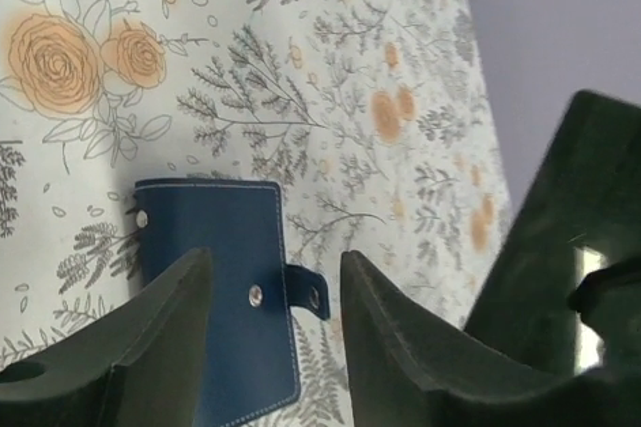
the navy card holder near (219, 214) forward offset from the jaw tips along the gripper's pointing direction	6.9 cm
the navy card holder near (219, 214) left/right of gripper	left
